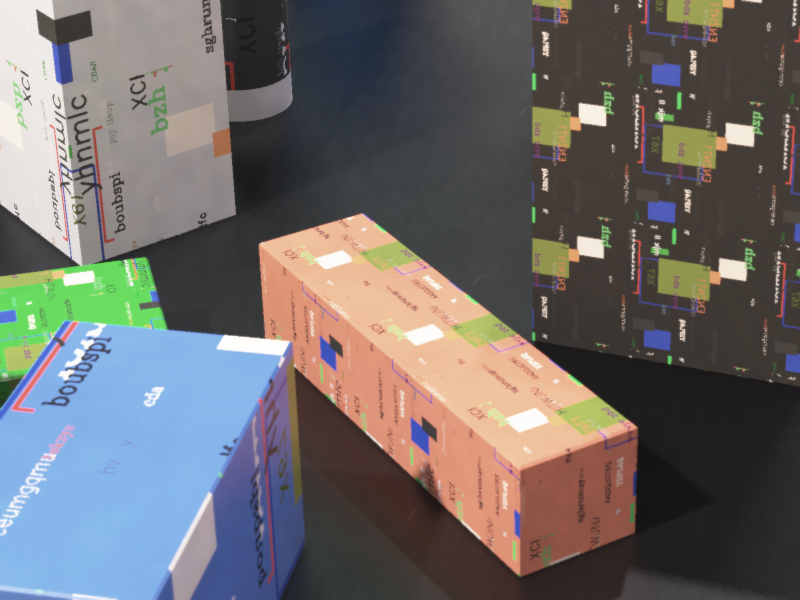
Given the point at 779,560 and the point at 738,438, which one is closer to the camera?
the point at 779,560

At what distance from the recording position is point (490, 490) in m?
0.672

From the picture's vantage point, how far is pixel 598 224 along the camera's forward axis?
760mm

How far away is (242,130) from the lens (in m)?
0.958

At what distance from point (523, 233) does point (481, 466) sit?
210 mm

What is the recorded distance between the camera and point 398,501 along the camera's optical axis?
709 mm

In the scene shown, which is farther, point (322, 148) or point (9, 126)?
point (322, 148)

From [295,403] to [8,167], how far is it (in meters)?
0.267

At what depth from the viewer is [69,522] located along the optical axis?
57.4cm

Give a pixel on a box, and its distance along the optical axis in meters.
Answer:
(452,393), 0.688 meters

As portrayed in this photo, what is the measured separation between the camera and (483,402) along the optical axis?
2.241 ft

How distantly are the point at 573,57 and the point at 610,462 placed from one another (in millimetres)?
145

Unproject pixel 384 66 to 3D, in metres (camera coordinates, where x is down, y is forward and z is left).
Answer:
(-0.108, 1.015, 0.007)

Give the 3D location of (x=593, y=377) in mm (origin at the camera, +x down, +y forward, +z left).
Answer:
(27, 772, -68)

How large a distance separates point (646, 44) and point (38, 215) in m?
0.275

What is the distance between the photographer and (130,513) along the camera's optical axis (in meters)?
0.577

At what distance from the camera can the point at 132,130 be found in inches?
33.09
